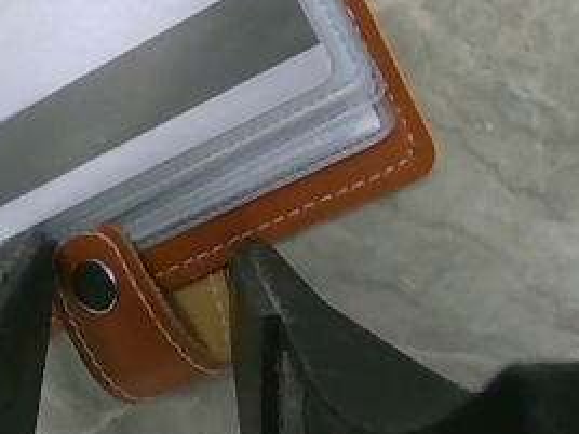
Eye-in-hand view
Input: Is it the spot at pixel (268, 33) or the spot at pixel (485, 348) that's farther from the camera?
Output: the spot at pixel (485, 348)
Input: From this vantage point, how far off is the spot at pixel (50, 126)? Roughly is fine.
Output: approx. 14 centimeters
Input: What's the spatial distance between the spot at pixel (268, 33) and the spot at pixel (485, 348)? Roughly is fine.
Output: approx. 7 centimeters
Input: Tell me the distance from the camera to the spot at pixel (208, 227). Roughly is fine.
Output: approx. 15 centimeters
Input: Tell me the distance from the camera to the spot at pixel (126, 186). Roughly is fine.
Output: approx. 14 centimeters
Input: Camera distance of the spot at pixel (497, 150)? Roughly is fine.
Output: approx. 14 centimeters
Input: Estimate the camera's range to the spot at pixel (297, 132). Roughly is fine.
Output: approx. 14 centimeters
